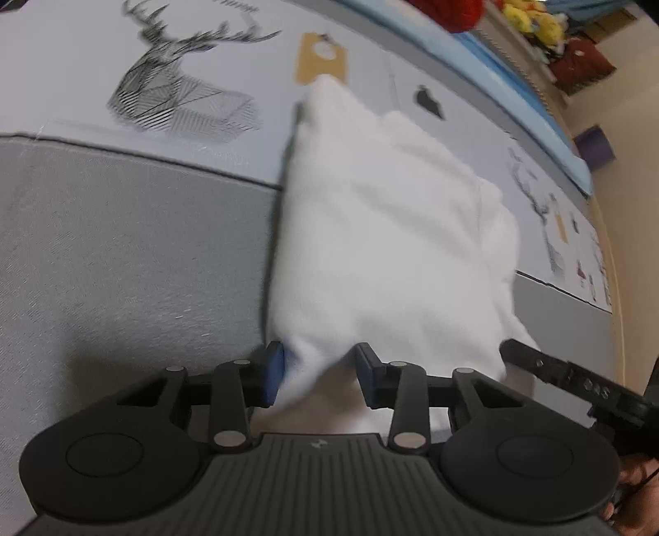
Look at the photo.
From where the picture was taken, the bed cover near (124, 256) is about 15 cm away.
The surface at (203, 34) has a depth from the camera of 21 cm.
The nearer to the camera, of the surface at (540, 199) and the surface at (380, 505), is the surface at (380, 505).
